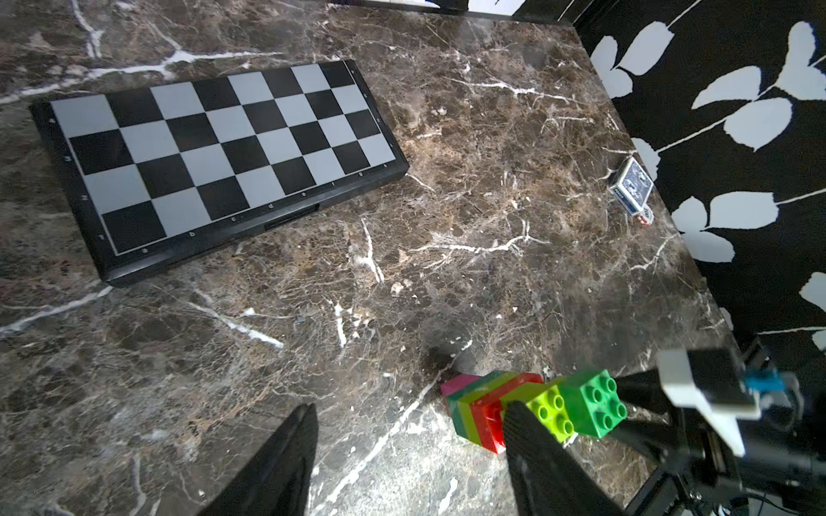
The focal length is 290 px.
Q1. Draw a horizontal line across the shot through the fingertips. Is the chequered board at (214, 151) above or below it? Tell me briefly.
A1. In the shot, the chequered board at (214, 151) is above the fingertips.

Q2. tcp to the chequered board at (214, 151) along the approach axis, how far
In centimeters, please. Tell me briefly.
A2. Looking down the gripper's axis, the fingertips are behind the chequered board at (214, 151) by 20cm.

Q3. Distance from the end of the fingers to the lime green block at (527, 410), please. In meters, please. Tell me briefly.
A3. Straight-line range from the fingertips to the lime green block at (527, 410): 0.04m.

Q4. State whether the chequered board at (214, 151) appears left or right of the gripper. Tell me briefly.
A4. Aligning the TCP with the chequered board at (214, 151) requires a shift to the left.

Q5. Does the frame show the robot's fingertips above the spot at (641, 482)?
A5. Yes.

